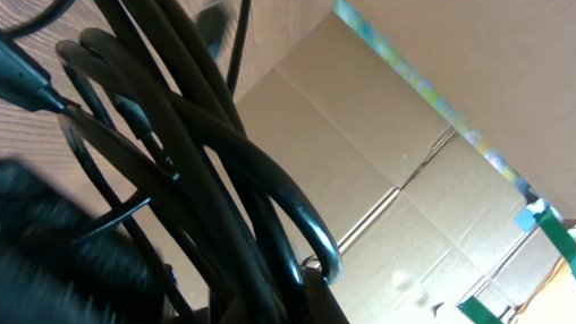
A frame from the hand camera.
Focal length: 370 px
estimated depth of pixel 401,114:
917mm.
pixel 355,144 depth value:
912mm.
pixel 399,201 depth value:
908mm.
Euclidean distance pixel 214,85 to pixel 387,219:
875mm.
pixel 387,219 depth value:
905mm.
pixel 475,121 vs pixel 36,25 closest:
Pixel 36,25.
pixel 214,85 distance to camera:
85mm.
